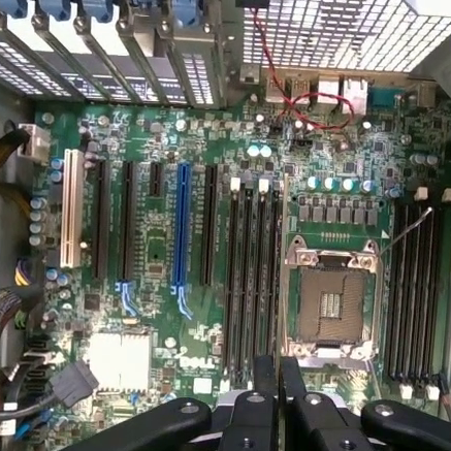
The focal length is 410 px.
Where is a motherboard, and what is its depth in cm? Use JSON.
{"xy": [204, 242], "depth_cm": 29.7}
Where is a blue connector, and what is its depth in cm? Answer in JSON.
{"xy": [184, 183], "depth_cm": 29.4}
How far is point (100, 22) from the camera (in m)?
0.19
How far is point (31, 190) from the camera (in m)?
0.30
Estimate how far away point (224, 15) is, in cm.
20.1
